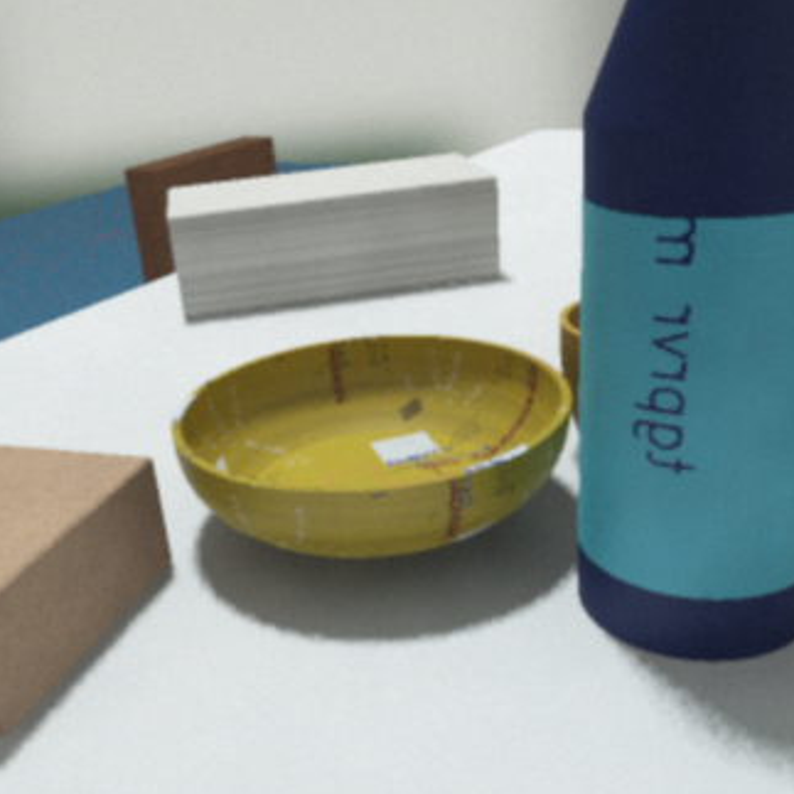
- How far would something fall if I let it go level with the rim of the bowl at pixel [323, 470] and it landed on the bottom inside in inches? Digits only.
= 1
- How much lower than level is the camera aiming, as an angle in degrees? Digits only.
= 22
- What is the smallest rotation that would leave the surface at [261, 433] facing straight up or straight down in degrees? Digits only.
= 46
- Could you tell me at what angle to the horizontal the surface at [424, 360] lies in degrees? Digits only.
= 81
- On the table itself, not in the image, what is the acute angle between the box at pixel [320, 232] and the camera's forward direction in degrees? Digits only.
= 80
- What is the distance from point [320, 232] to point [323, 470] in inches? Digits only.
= 7
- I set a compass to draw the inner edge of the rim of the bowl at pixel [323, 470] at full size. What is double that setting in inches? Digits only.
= 4
